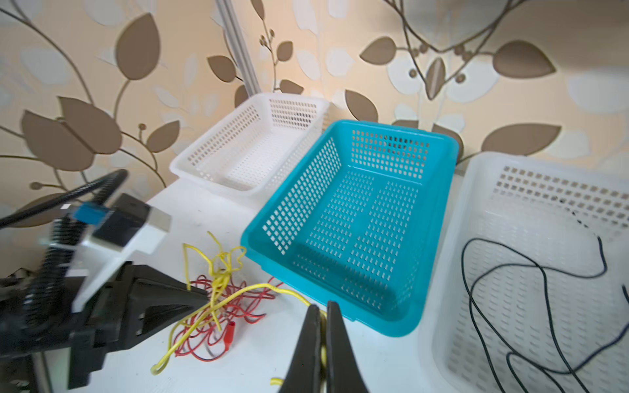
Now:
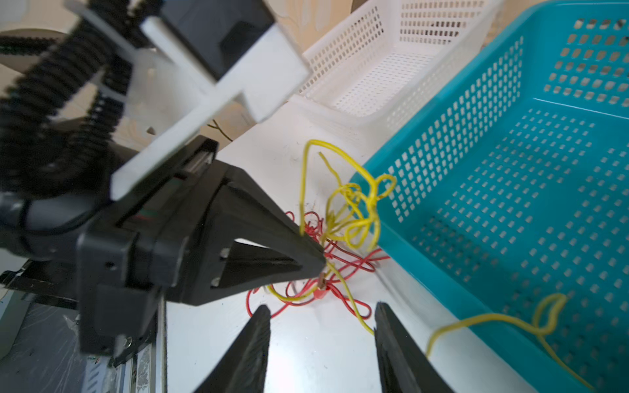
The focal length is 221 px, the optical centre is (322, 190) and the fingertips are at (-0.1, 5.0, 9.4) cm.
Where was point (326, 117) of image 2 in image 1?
[218, 189]
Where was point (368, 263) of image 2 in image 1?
[266, 294]
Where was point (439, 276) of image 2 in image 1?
[306, 282]
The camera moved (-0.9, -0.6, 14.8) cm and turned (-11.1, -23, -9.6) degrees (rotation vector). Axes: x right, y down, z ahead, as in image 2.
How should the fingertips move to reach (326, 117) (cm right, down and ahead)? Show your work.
Same point in image 1: (218, 189)
Lens distortion: small, but non-square pixels can throw off triangulation
Depth by eye ≈ 30.4 cm
Right of the camera ≈ 0.5 cm
Down from the camera ≈ -9.4 cm
Offset = (right, down, depth) − fingertips = (0.5, -9.4, 30.4) − (-0.1, 5.0, 9.4) = (0.6, -14.4, 21.0) cm
Between the fingers? no
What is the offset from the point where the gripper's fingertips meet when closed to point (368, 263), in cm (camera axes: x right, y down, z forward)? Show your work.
Same point in image 1: (266, 294)
Lens distortion: small, but non-square pixels can throw off triangulation
Depth by eye ≈ 27.1 cm
Right of the camera ≈ 5.6 cm
Down from the camera ≈ 8.4 cm
Offset = (right, down, depth) − fingertips = (5.6, 8.4, 27.1) − (-0.1, 5.0, 9.4) = (5.7, 3.4, 17.7) cm
Between the fingers? no
